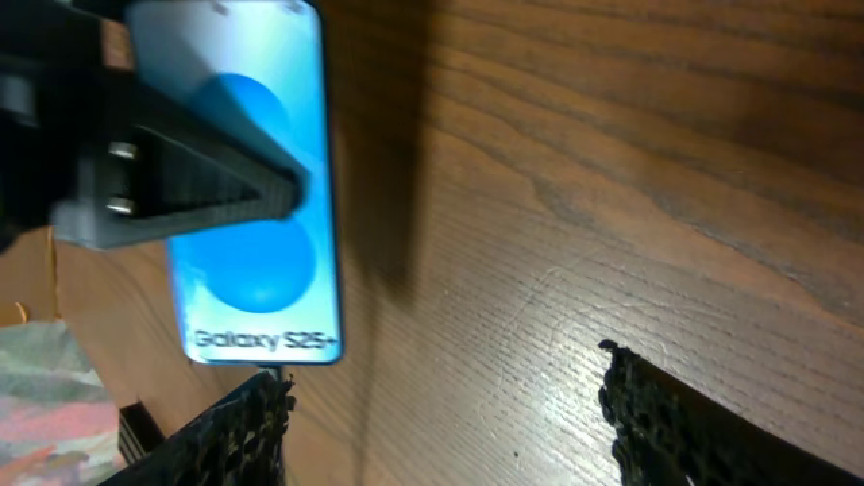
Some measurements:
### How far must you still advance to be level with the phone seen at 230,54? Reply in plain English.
The forward offset of the phone seen at 230,54 from the gripper's fingertips along the gripper's axis is 10.3 centimeters.

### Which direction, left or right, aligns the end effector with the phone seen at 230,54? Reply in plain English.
For alignment with the phone seen at 230,54, the direction of travel is left.

